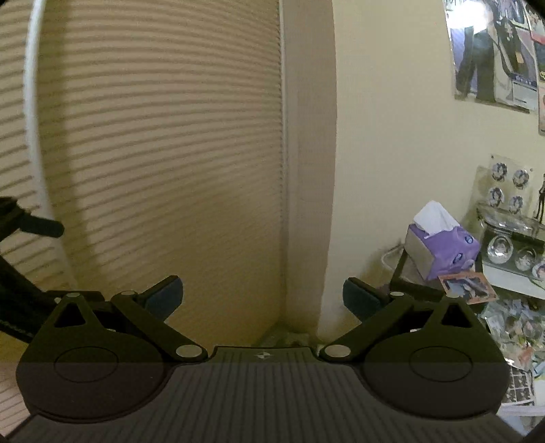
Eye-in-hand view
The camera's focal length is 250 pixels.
Could you estimate how far the point at (306, 160) is from the camera? I need it in inches. Digits only.
=> 29.3
Is it the point at (467, 346) or the point at (297, 119) that's farther from the camera?
=> point at (297, 119)
Pick the nearer of the point at (309, 212) and the point at (291, 54).
=> point at (291, 54)
If I'm looking through this camera, how far away is the point at (301, 166)? I need it in inches. Digits only.
=> 29.7
From the point at (467, 346), how far is the point at (297, 119)? I need it in inches. Digits only.
=> 29.3
Estimate the distance from the camera to the point at (406, 368). I need it in inches. Digits only.
=> 1.8
How much is the distance from the point at (406, 368) to the point at (306, 160)? I need it in inches. Digits only.
=> 29.0
